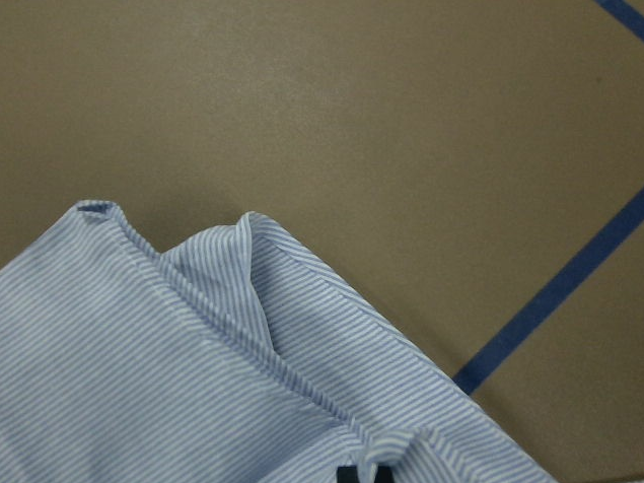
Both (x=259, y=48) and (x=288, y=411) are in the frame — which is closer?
(x=288, y=411)

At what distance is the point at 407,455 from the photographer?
156 millimetres

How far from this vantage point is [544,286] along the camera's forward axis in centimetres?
20.2

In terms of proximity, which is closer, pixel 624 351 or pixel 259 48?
pixel 624 351

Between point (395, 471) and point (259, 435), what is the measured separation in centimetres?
5.9

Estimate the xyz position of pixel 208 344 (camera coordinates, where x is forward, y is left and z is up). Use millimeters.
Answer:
(196, 47, -43)

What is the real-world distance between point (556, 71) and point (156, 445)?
0.243m

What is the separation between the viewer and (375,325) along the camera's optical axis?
19.1 cm

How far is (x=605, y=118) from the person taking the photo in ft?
0.701

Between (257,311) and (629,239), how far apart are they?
6.45 inches

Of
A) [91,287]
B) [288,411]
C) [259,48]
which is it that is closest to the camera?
[288,411]

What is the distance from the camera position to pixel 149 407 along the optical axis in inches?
7.70

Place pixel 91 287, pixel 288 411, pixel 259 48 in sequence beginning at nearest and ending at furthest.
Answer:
pixel 288 411 < pixel 91 287 < pixel 259 48

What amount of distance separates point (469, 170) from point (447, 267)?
0.150 ft

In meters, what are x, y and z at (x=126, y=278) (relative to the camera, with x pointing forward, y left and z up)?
(0.207, 0.086, -0.016)

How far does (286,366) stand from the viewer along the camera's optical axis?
19.1 cm

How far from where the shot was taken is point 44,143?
0.229 metres

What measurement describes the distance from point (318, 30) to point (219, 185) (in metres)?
0.091

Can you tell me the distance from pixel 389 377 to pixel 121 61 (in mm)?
198

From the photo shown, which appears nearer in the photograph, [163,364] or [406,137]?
[163,364]

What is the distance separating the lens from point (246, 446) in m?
0.188

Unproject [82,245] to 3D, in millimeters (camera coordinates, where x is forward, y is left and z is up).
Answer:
(213, 109, -2)

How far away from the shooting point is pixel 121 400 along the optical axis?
0.197 m
